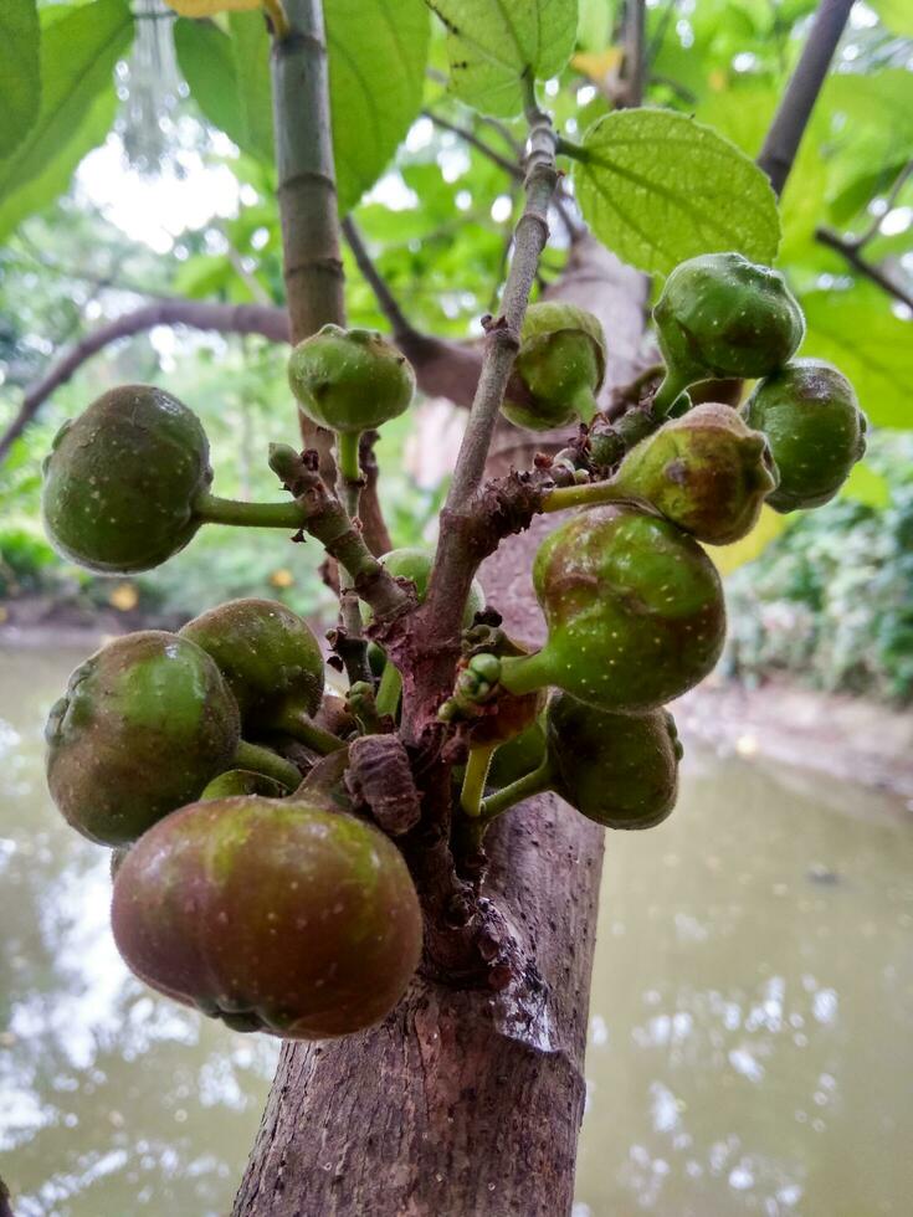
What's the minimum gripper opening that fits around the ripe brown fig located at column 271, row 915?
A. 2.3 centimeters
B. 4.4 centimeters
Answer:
B. 4.4 centimeters
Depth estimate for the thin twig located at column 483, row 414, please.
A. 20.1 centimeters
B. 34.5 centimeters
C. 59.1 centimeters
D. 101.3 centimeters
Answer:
A. 20.1 centimeters
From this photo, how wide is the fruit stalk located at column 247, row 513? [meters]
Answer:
0.004 meters.
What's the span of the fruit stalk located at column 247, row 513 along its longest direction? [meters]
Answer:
0.018 meters.
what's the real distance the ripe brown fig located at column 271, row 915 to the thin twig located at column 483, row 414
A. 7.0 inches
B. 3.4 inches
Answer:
B. 3.4 inches
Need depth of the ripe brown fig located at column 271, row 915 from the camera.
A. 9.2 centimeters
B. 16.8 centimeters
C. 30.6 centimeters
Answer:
B. 16.8 centimeters
